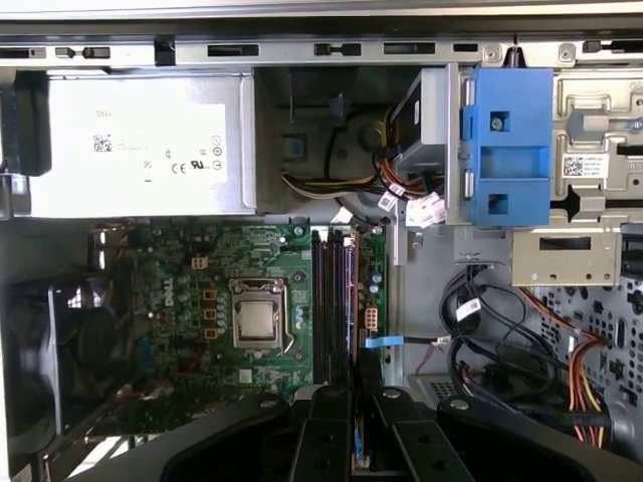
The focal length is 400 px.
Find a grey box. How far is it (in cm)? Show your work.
Position in the image: (155, 145)
Edges: (153, 74), (156, 215)
Span in pixels = √((156 - 153)² + (215 - 74)²) = 141 px
True span ≈ 7.8 cm
Distance from the camera = focal length · true span / span in pixels = 400 · 7.8 / 141 = 22.1 cm
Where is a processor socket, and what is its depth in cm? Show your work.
Position in the image: (259, 305)
Edges: (257, 278), (262, 349)
Span in pixels = √((262 - 257)² + (349 - 278)²) = 71 px
True span ≈ 6.7 cm
Distance from the camera = focal length · true span / span in pixels = 400 · 6.7 / 71 = 37.7 cm
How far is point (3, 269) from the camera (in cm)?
21.8
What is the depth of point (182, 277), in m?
0.365
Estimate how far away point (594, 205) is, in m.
0.213
